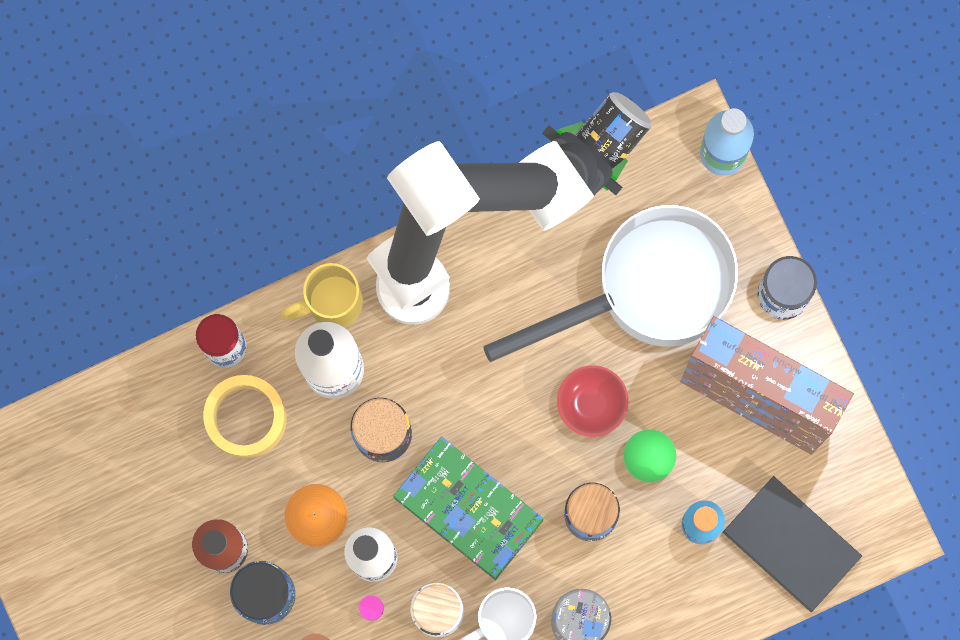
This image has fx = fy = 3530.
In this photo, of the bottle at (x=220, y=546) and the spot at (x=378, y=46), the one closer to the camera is the bottle at (x=220, y=546).
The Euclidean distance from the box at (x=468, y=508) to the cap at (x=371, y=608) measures 0.18 m.
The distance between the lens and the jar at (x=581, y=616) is 4.29 m.
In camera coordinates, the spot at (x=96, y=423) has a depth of 4.48 m.
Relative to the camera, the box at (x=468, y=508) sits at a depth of 4.39 m.
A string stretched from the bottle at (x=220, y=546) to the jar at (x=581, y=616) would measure 0.45 m.
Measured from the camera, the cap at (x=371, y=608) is 4.42 m away.
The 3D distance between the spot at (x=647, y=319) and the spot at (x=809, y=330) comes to 0.21 m.
